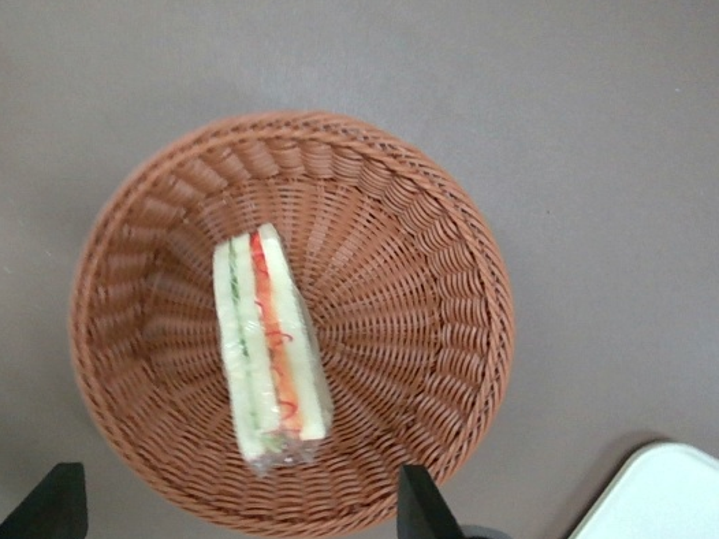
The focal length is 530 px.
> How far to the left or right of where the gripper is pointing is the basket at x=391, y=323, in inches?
Roughly 3.6 inches to the right for the basket at x=391, y=323.
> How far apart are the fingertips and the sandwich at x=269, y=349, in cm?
About 14.4 centimeters from the sandwich at x=269, y=349.
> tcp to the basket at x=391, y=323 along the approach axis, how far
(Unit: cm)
Roughly 22.4 centimeters ahead of the tips.
